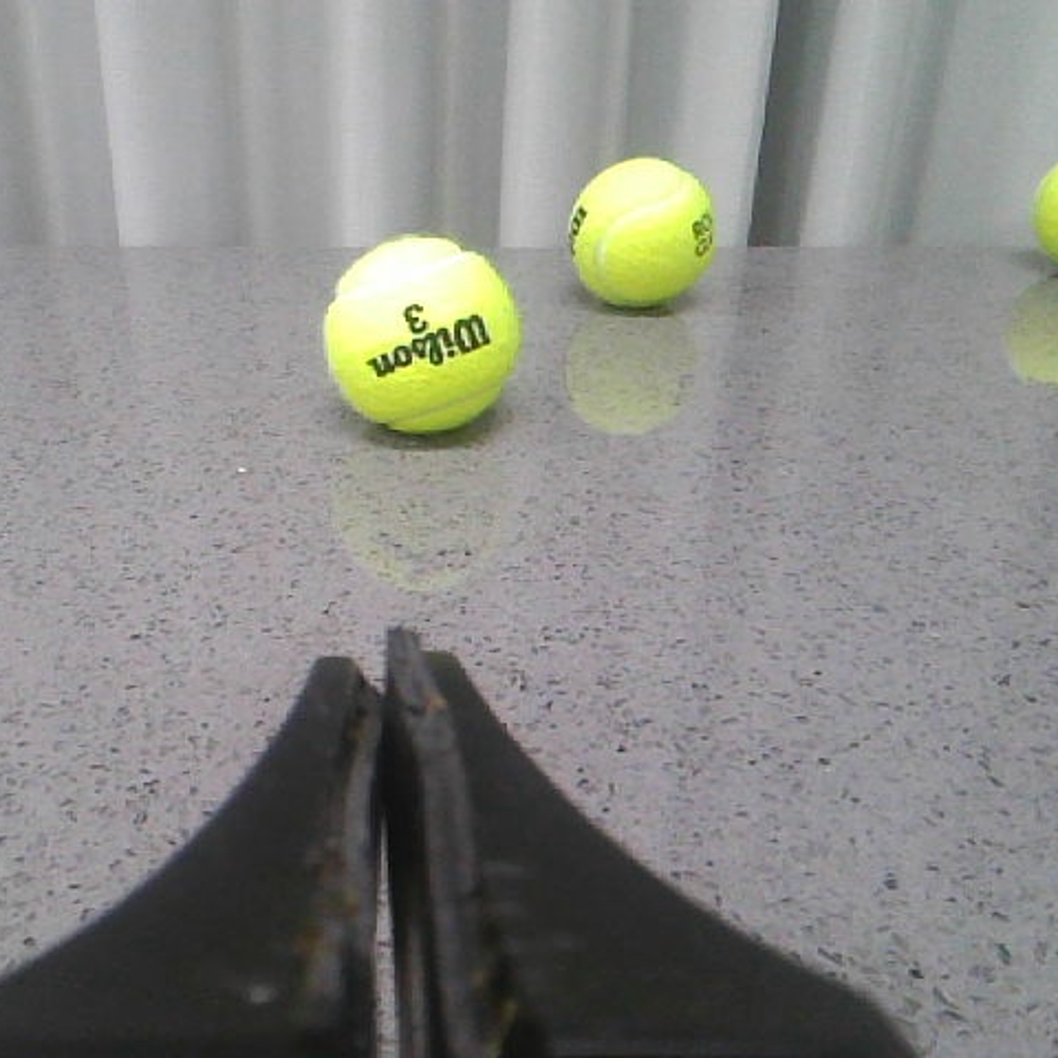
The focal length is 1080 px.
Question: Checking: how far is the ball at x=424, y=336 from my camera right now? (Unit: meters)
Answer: 0.349 m

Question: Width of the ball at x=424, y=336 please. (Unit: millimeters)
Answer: 64 mm

